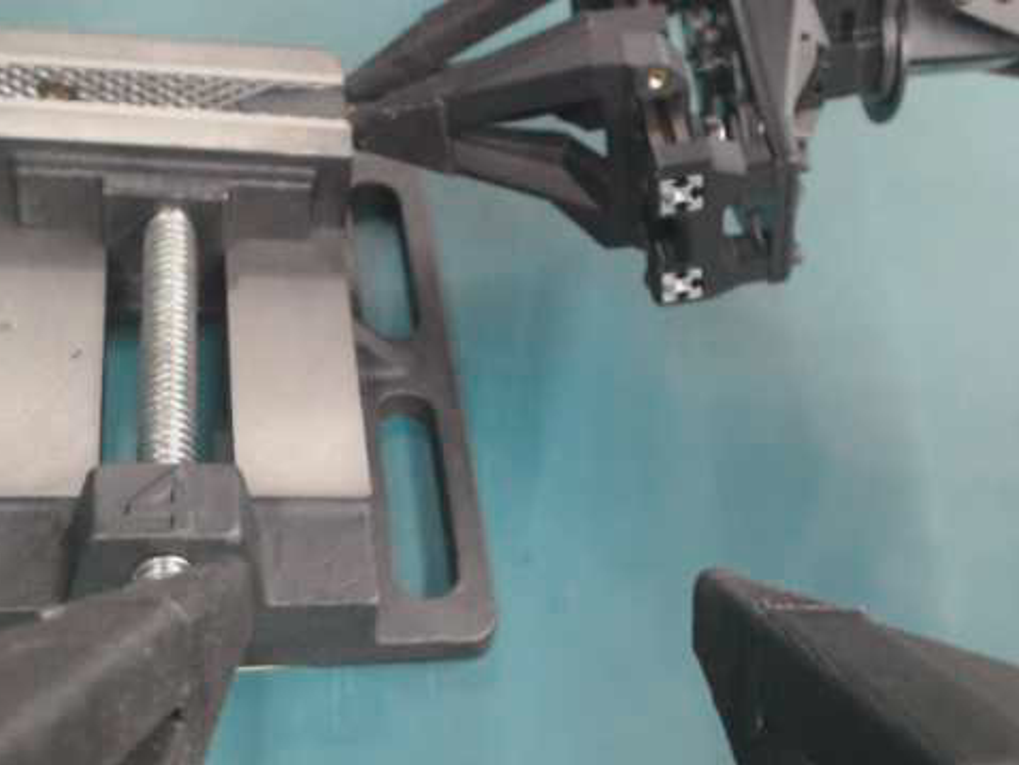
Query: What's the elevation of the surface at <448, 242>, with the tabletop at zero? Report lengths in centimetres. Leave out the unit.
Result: 0.0
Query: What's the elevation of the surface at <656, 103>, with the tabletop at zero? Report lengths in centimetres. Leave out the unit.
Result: 10.8
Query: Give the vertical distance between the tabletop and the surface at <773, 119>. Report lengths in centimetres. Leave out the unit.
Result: 11.6
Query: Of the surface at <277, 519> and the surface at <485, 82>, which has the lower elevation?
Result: surface at <277, 519>
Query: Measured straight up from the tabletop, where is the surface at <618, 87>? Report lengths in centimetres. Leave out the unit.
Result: 10.5
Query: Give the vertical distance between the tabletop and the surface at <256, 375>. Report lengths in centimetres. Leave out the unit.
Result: 2.9
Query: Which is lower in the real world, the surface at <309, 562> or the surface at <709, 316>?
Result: surface at <709, 316>
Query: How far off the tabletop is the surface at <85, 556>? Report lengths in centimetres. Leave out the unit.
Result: 4.6
